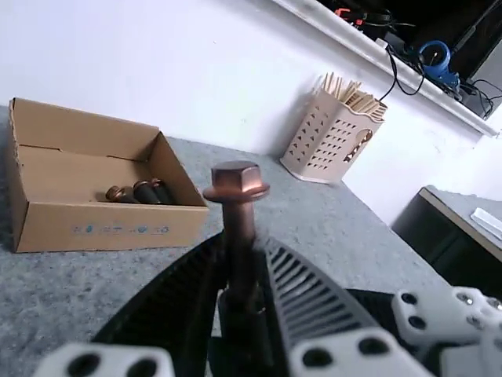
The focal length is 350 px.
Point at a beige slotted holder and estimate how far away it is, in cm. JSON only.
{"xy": [333, 133], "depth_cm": 65.4}
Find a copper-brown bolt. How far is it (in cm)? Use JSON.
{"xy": [238, 184], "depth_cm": 11.3}
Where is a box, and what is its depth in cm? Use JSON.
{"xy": [67, 155], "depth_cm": 38.5}
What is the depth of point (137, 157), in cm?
43.7
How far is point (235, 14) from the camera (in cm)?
48.4
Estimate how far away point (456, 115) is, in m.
0.95
